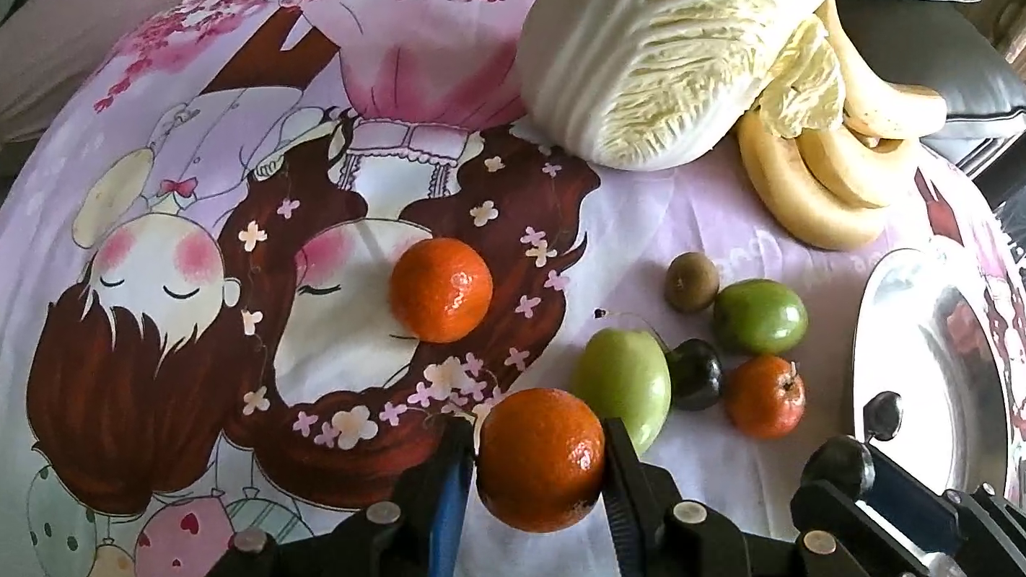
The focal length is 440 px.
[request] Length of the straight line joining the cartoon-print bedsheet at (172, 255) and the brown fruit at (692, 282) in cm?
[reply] 24.4 cm
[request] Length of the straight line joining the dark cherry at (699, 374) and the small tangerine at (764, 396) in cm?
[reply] 3.1 cm
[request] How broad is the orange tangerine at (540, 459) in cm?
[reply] 3.1 cm
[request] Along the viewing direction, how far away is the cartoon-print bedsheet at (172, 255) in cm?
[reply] 15.9 cm
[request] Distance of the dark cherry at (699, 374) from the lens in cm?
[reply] 17.2 cm
